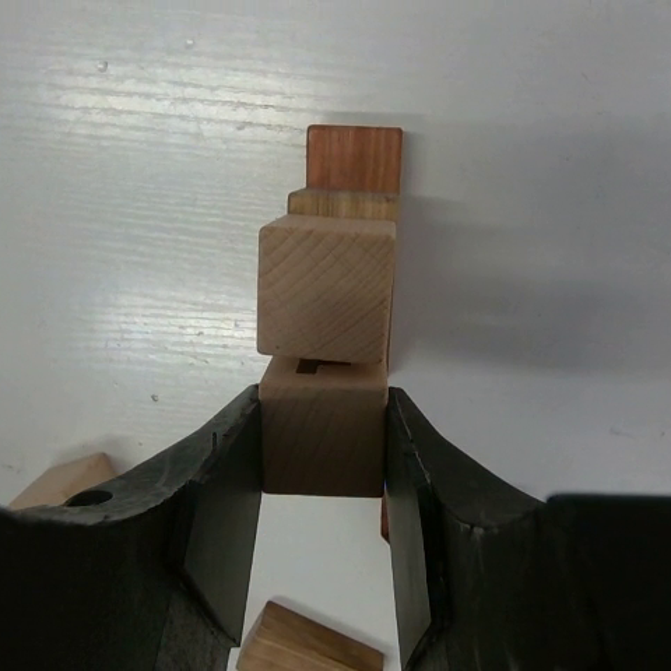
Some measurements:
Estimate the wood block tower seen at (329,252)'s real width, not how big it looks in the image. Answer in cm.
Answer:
3.0 cm
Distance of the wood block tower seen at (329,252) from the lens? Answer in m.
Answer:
0.120 m
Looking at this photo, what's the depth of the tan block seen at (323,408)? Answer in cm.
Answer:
12.8 cm
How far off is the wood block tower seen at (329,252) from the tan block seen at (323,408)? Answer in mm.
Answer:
36 mm
